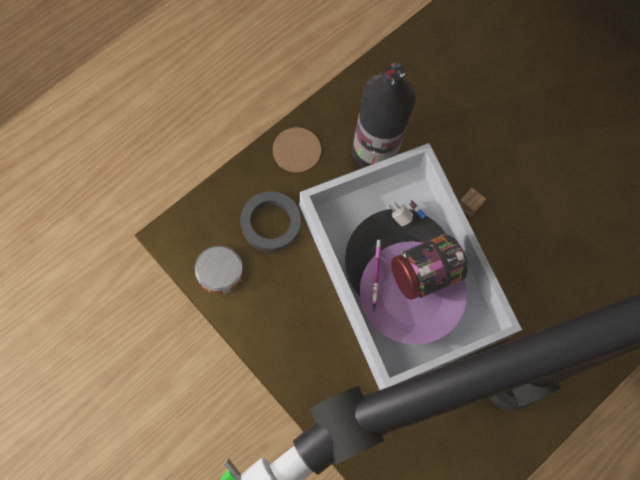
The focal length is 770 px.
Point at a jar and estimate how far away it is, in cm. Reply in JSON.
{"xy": [429, 267], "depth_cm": 130.2}
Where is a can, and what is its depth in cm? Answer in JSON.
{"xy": [219, 269], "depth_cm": 138.7}
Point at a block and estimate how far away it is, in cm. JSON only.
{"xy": [471, 202], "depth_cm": 144.4}
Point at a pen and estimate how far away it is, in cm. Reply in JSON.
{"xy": [376, 274], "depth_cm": 138.5}
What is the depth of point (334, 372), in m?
1.375
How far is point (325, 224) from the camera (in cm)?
145.3
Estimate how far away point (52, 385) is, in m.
1.968
